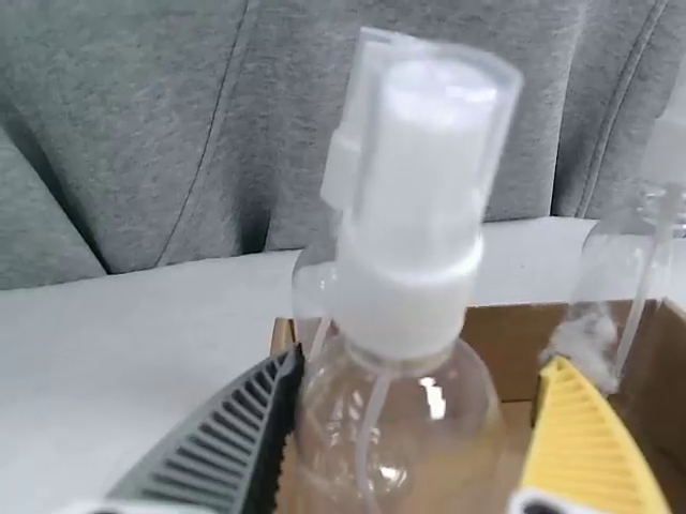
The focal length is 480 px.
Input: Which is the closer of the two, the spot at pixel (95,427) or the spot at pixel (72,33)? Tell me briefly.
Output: It looks like the spot at pixel (95,427) is nearer.
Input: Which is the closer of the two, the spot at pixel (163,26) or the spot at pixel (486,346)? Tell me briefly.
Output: It looks like the spot at pixel (486,346) is nearer.
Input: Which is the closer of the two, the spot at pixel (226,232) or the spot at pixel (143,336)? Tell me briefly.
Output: It looks like the spot at pixel (143,336) is nearer.
